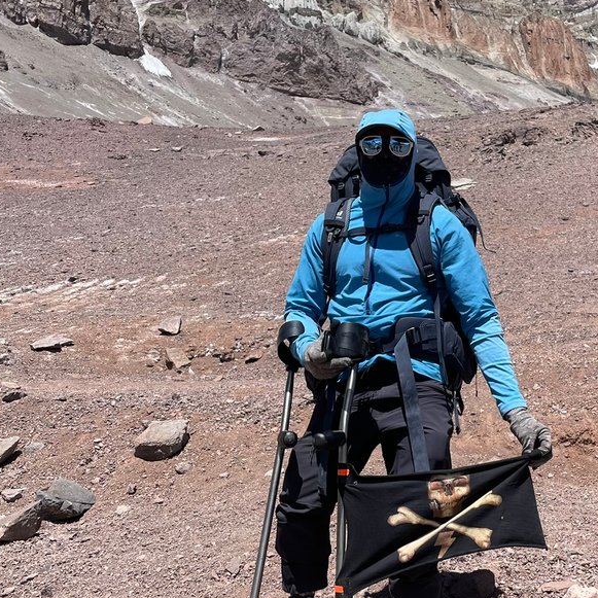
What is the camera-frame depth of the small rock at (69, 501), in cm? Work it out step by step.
Edges: (36, 500), (95, 500)
True size across the line of sight ≈ 36.4 cm
Apparent size = 95 - 36 = 59 px
Focal length ≈ 720 px
Distance from the camera = focal length · true size / apparent size = 720 · 36.4 / 59 = 444.2 cm
